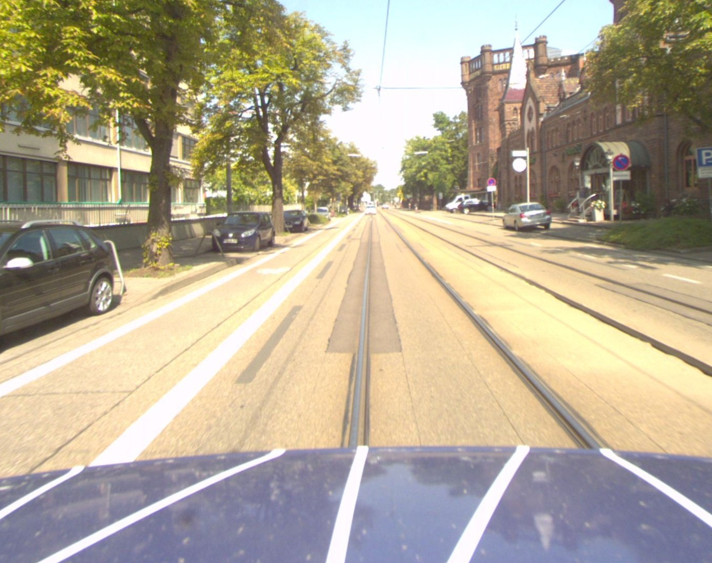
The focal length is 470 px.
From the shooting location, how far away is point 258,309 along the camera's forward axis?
8189 millimetres

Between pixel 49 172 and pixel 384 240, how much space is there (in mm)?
20322

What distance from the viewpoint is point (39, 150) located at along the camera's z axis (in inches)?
996

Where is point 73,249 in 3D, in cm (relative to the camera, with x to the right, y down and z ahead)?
(-421, -49, 715)

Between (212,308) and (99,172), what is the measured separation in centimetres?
2888

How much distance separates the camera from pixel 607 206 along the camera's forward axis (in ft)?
80.4

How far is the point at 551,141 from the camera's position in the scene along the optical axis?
37.8m

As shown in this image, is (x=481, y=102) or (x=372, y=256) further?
(x=481, y=102)

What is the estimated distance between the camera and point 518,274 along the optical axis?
415 inches

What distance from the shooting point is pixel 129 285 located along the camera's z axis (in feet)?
34.4

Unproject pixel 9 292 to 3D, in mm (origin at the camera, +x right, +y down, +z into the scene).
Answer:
(-4122, 102, 5808)

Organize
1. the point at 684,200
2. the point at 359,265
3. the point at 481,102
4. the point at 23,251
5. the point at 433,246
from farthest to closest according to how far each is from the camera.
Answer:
the point at 481,102, the point at 684,200, the point at 433,246, the point at 359,265, the point at 23,251

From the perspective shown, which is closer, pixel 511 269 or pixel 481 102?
pixel 511 269

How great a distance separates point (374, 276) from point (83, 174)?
26936mm

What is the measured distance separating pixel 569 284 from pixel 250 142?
70.3 ft

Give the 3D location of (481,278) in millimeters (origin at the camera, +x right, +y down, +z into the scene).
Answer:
(2690, -89, 10157)

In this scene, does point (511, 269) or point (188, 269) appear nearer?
point (511, 269)

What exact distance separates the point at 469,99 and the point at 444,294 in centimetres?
6787

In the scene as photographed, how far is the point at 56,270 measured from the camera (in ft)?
21.7

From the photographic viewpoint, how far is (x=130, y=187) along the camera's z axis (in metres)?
39.1

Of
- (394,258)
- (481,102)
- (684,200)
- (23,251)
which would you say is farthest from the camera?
(481,102)

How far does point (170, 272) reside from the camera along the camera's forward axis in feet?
37.6

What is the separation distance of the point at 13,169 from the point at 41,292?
23256 millimetres
